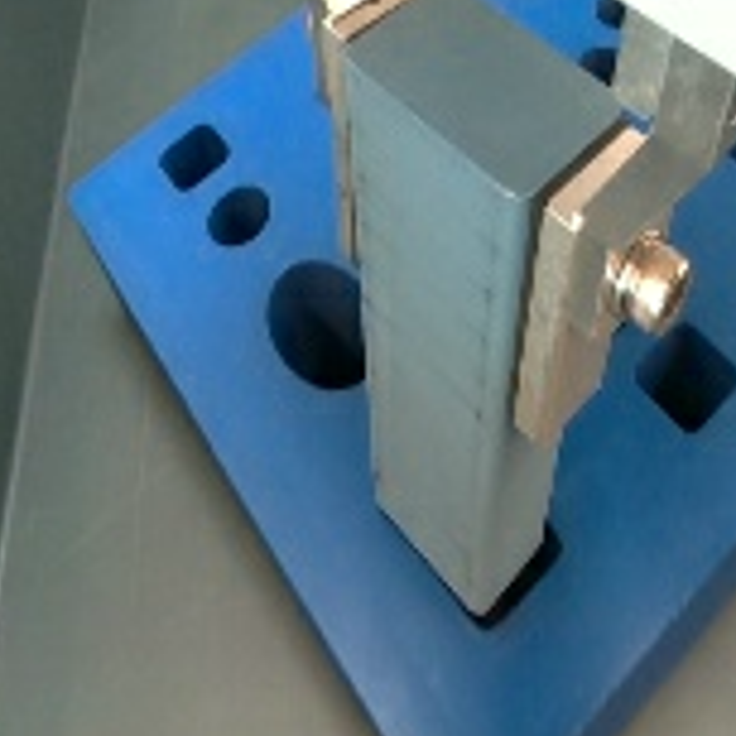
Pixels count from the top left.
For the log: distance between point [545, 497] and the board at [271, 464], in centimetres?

8.4cm

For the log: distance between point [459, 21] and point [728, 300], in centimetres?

12.8cm

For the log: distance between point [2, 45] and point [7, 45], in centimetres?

0.3cm

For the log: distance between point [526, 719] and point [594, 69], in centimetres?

18.8cm

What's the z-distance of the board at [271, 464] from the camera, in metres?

0.219m

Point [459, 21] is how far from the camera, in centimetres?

13.1cm

